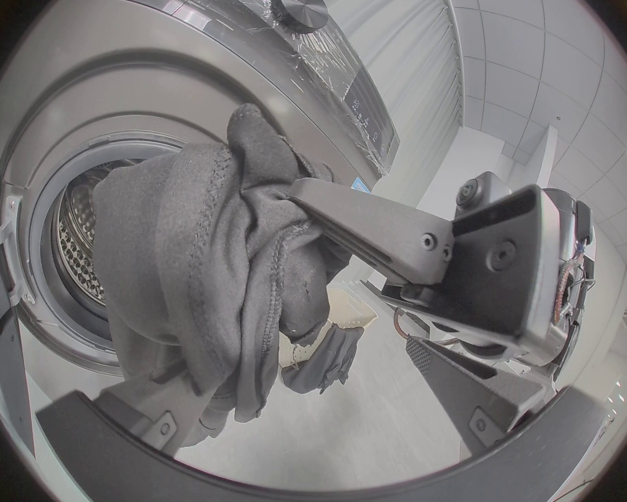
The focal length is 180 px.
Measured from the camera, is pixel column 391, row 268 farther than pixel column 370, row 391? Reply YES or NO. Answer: NO
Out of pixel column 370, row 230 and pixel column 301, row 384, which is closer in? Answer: Pixel column 370, row 230
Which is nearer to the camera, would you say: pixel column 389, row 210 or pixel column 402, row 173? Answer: Pixel column 389, row 210
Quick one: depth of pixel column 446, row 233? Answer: 6.3 cm
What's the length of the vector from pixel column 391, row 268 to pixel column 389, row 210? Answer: 2.7 cm
